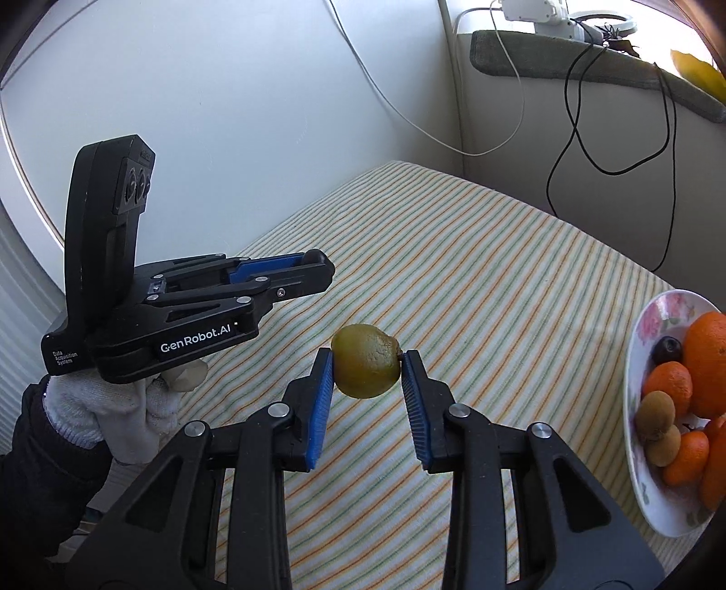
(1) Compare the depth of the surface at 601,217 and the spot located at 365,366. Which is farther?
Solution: the surface at 601,217
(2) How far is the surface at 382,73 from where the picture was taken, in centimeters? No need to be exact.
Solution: Its depth is about 31 cm.
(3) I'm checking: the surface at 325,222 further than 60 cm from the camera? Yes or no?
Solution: No
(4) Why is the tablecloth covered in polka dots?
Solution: It isn't; it has stripes.
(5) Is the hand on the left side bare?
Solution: No, it's wearing a glove.
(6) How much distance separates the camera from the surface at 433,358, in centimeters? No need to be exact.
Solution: It's roughly 18 cm from the lens.
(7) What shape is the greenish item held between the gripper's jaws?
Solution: Round, roughly a ball
